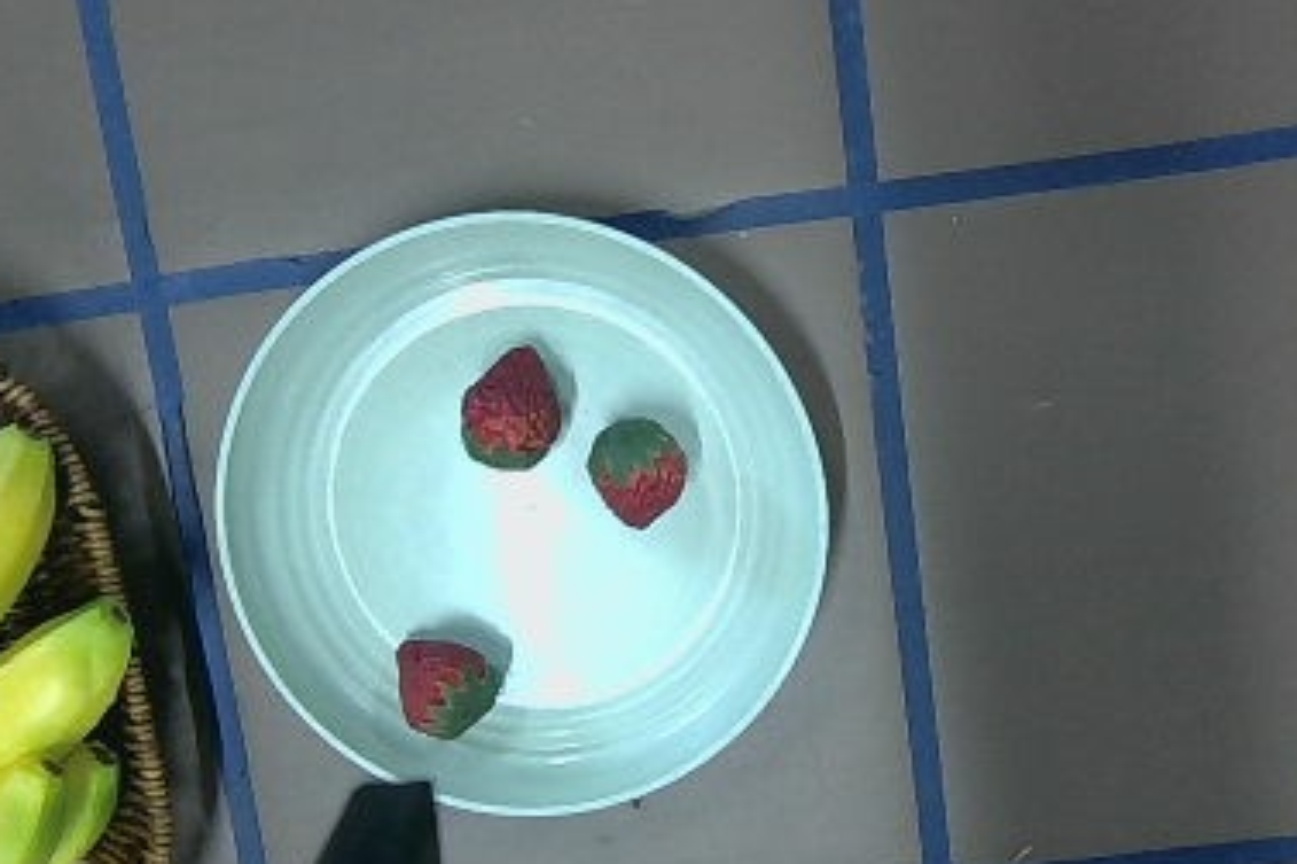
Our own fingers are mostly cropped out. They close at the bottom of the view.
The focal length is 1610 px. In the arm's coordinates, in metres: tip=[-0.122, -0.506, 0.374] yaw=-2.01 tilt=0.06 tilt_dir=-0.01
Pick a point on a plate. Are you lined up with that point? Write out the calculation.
Plate: at (366, 538)
Going straight down, the gripper lands at: (846, 377)
Error right in the picture ≈ -0.162 m
Error up in the picture ≈ -0.053 m
Picture right, in the arm's axes = (cos(yaw), sin(yaw)) = (cos(-2.01), sin(-2.01)) = (-0.425, -0.905)
Picture up, in the arm's axes = (-sin(yaw), cos(yaw)) = (0.905, -0.425)
Move = error right · picture right + error up · picture up = -0.162 · (-0.425, -0.905) + (-0.053) · (0.905, -0.425) = (0.021, 0.169) m
Target = tip + move = (-0.122, -0.506) + (0.021, 0.169) = (-0.101, -0.337) m
Length of the move = √(0.021² + 0.169²) = 0.170 m
Lined up (within 0.02 m)? 0.170 ≥ 0.02, so no
